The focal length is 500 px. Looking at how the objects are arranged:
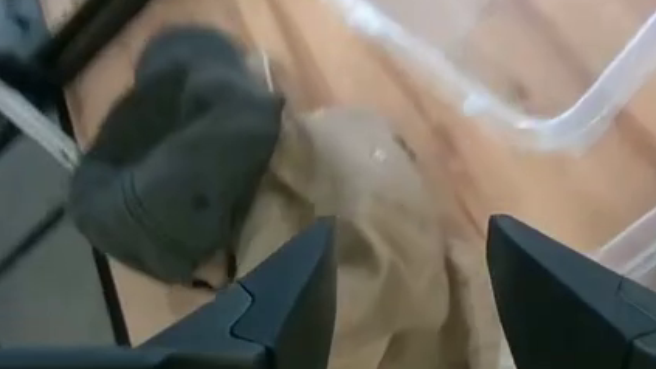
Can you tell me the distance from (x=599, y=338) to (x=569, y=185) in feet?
1.015

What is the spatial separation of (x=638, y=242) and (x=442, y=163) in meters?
0.148

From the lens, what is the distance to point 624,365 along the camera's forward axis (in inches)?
2.32

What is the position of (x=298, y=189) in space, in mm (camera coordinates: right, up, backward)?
(-22, -4, -399)

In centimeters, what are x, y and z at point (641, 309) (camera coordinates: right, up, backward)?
(4.2, -1.7, -6.3)

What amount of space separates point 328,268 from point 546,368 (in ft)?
0.130

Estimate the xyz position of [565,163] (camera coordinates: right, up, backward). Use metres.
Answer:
(0.170, 0.015, -0.344)

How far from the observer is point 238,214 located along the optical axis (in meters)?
0.395

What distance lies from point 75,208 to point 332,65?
0.241 metres

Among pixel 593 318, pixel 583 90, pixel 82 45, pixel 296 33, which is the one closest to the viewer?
pixel 593 318

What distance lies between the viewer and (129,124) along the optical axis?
0.426 metres

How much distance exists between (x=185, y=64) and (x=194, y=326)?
38.7 centimetres

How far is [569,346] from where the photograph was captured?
0.072m

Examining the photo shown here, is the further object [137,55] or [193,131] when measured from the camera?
[137,55]

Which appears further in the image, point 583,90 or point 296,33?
point 296,33

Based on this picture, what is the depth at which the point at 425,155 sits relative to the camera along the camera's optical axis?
401mm

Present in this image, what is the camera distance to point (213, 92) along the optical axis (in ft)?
1.285

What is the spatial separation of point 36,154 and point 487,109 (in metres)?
0.634

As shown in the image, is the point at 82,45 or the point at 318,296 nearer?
the point at 318,296

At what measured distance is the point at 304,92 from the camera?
0.472 metres

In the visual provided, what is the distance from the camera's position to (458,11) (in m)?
0.401

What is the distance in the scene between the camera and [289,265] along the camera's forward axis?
8.1 cm

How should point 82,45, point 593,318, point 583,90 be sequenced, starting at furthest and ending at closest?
point 82,45, point 583,90, point 593,318
